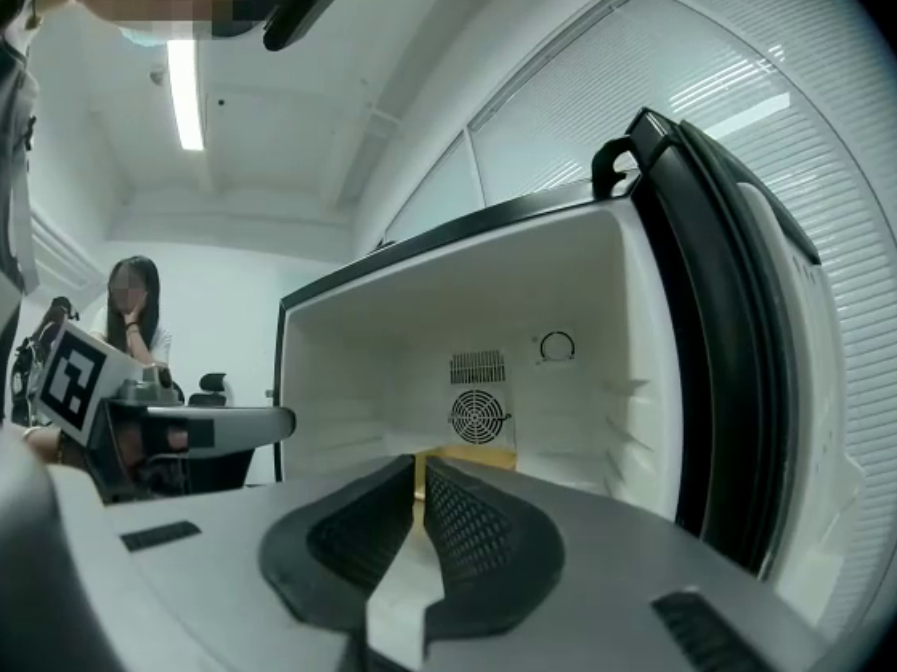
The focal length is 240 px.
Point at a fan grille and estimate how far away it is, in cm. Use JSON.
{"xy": [475, 414], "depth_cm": 34.6}
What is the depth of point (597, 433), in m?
0.258
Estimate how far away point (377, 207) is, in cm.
203.4
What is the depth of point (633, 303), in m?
0.121
